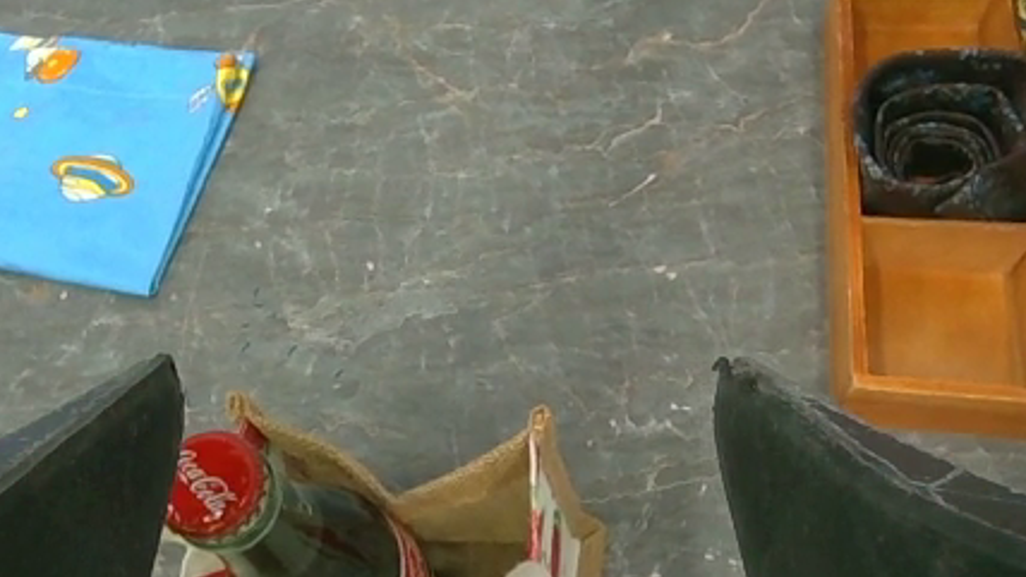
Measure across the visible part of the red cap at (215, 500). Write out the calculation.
Actual size ~ 2.5 cm
Edge pixels: (208, 540), (229, 435)
Size in the image = sqrt((229 - 208)**2 + (540 - 435)**2) = 107 px
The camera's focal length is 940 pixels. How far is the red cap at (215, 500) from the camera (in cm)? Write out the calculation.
Depth = focal length * actual size / size in the image = 940 * 2.5 / 107 = 22.0 cm
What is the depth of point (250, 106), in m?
0.609
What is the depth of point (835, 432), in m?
0.107
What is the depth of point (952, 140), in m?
0.473
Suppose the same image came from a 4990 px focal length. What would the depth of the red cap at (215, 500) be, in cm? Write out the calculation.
Depth = focal length * actual size / size in the image = 4990 * 2.5 / 107 = 116.6 cm
